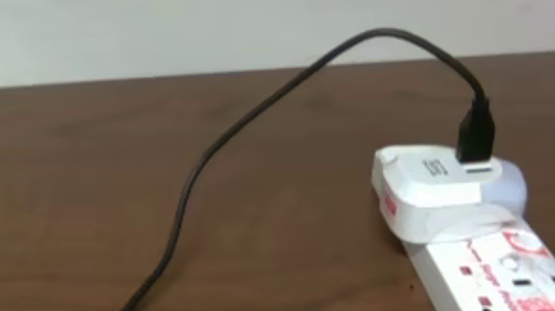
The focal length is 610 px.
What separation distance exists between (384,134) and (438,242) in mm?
171

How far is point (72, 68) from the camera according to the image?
0.59 metres

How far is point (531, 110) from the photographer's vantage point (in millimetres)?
545

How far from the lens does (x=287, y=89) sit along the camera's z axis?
56.9 cm

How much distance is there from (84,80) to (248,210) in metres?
0.28

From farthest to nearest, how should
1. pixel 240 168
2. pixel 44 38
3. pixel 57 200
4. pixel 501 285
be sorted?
pixel 44 38 → pixel 240 168 → pixel 57 200 → pixel 501 285

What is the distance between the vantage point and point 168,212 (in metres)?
0.41

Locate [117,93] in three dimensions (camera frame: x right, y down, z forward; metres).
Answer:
(-0.156, -0.061, 0.583)

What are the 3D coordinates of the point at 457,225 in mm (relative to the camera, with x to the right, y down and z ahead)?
(91, 37, 346)

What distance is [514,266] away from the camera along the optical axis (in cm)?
33.4

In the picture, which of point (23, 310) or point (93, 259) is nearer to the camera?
point (23, 310)

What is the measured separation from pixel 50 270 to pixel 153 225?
7.5 cm

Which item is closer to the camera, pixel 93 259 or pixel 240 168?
pixel 93 259

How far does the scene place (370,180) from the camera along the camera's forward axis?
45.0 cm

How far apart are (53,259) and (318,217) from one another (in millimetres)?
172

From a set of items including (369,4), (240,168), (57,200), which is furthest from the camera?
(369,4)

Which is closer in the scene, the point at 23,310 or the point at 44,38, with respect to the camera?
the point at 23,310

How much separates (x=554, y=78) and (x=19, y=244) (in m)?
0.48

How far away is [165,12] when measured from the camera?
583mm

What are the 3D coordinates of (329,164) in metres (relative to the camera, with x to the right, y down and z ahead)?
(0.035, 0.007, 0.468)

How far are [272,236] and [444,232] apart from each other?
101 millimetres

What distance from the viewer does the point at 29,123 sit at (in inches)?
20.77

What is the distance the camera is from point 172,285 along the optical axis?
1.149 ft
